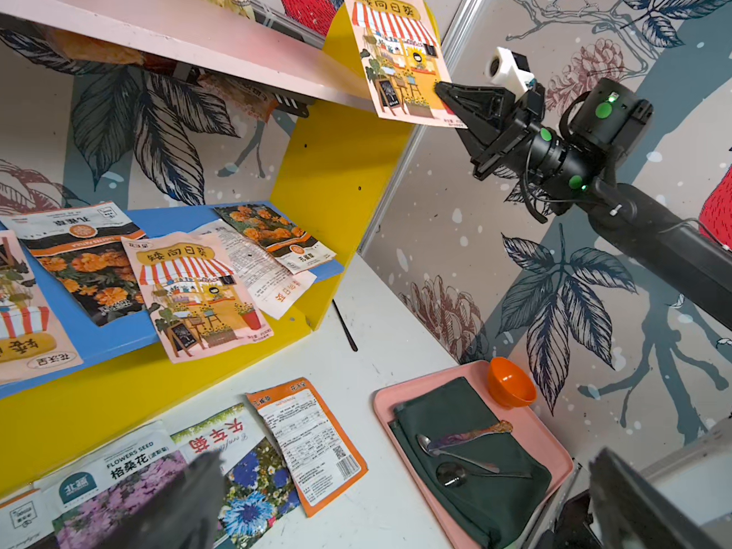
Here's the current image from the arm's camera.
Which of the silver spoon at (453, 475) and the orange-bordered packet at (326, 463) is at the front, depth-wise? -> The orange-bordered packet.
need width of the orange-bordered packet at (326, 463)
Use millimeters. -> About 88 millimeters.
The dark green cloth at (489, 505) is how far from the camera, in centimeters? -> About 57.0 centimeters.
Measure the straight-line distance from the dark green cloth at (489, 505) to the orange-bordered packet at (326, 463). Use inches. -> About 10.2 inches.
